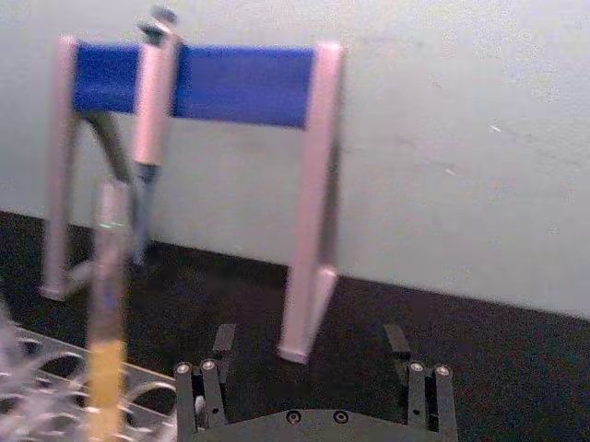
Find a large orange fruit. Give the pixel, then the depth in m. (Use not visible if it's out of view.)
not visible
Distance, the spot at pixel (69, 43) to the spot at pixel (442, 418)?
About 0.448 m.
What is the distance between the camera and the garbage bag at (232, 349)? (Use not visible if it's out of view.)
not visible
please estimate depth for the spot at pixel (20, 190)
About 0.614 m.
At which pixel can you see a tube, and how far away, in m? (Use not visible if it's out of view.)
(107, 305), 0.210 m
